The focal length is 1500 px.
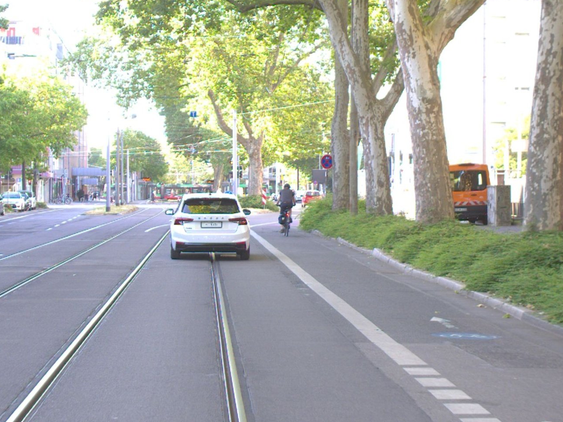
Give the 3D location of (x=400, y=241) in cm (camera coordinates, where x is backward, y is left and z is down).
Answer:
(-3344, -263, 68)

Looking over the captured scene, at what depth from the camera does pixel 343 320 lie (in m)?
17.6

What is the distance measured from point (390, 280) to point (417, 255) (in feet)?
12.3

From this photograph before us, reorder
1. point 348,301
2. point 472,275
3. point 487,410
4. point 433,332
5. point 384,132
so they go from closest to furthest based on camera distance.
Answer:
point 487,410 < point 433,332 < point 348,301 < point 472,275 < point 384,132

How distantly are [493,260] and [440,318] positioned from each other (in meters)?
5.34

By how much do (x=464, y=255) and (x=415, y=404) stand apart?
15.3 m

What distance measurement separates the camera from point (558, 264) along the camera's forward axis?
2068 cm

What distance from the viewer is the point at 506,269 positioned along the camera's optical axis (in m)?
21.5

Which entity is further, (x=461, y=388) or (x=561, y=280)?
(x=561, y=280)

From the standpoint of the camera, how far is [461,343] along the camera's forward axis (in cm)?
1556

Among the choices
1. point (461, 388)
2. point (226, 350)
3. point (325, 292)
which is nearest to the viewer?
point (461, 388)

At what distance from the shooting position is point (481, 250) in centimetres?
2521

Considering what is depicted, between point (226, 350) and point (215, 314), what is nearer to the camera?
point (226, 350)

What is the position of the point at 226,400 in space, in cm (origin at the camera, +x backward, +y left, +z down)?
(-1091, 40, 137)

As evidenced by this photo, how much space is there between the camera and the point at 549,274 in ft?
64.0

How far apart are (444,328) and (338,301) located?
12.2 ft

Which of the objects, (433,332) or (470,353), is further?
(433,332)

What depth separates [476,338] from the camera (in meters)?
16.1

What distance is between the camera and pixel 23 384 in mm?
11564

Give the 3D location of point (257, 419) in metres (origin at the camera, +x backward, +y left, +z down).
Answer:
(-10.05, 0.16, 1.39)

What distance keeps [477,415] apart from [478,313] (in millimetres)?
9137

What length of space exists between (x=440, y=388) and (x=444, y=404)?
34.3 inches

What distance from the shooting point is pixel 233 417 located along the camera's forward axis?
10065 millimetres
